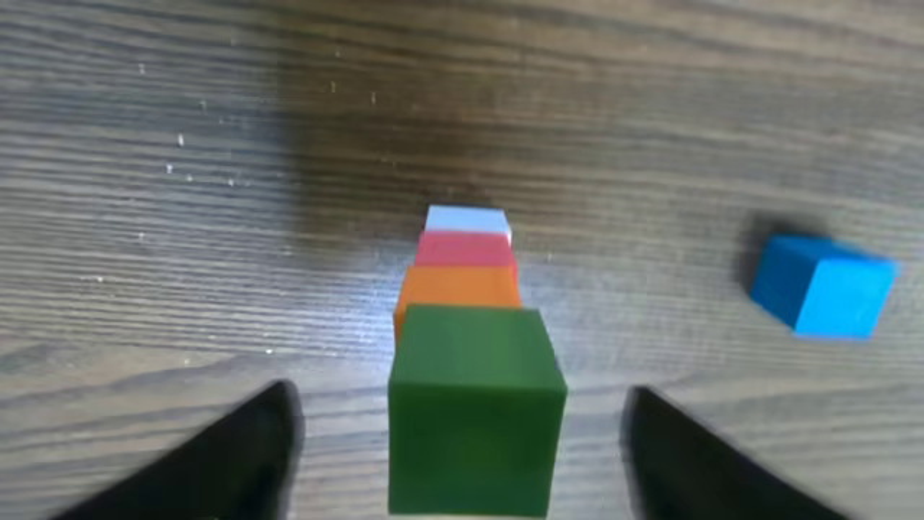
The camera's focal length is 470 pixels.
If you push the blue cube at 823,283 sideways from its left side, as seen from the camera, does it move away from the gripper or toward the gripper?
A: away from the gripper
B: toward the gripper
A
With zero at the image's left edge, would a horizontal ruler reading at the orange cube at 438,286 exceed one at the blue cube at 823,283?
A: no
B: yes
A
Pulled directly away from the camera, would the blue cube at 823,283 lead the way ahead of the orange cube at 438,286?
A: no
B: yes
B
